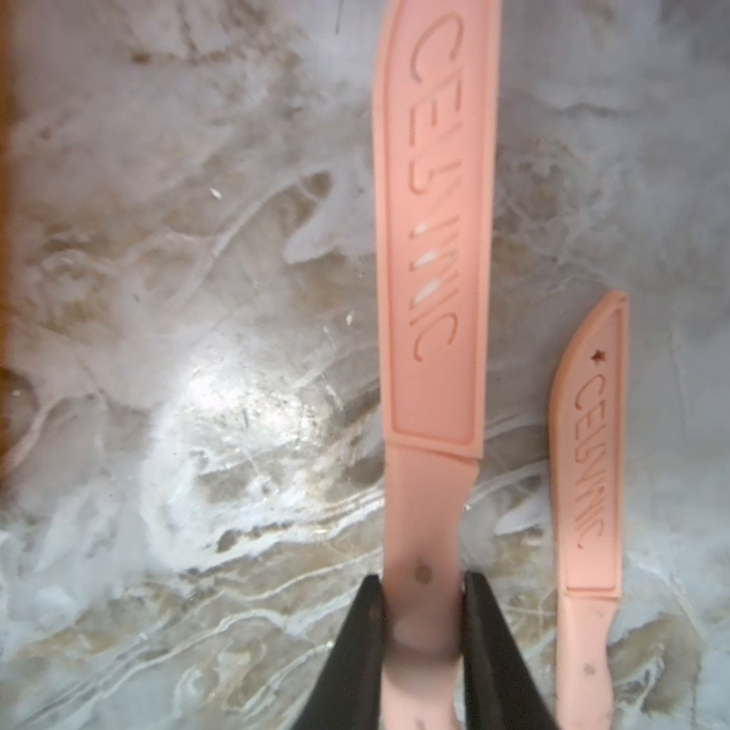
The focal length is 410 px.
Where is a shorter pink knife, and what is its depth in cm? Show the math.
Location: (592, 455)
Edge pixels: (553, 509), (621, 511)
Apparent span = sqrt((621 - 553)^2 + (511 - 509)^2) = 68 px
True span ≈ 2.0 cm
Distance from the camera = focal length * true span / apparent span = 410 * 2.0 / 68 = 12.1 cm
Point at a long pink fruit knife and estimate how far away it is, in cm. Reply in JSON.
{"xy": [437, 252], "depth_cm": 7.2}
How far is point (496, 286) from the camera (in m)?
0.103
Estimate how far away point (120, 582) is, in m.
0.125
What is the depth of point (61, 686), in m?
0.137
